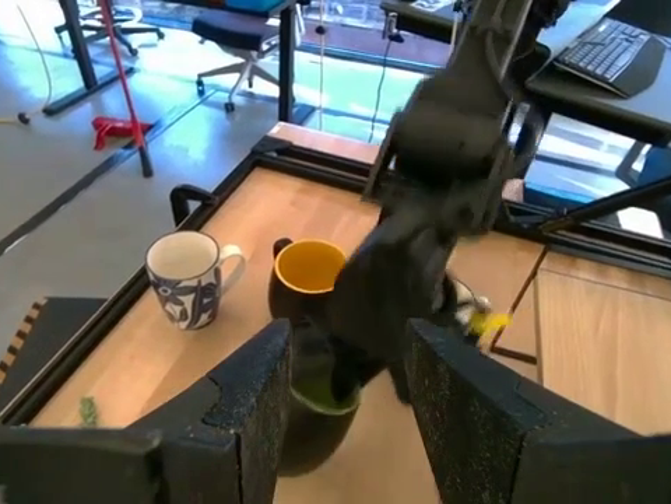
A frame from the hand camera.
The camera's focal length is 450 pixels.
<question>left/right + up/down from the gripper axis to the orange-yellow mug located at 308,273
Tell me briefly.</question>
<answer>Shift 0.008 m left and 0.153 m down.</answer>
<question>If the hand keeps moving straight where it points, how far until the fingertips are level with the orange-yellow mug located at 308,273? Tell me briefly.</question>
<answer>About 0.415 m.</answer>
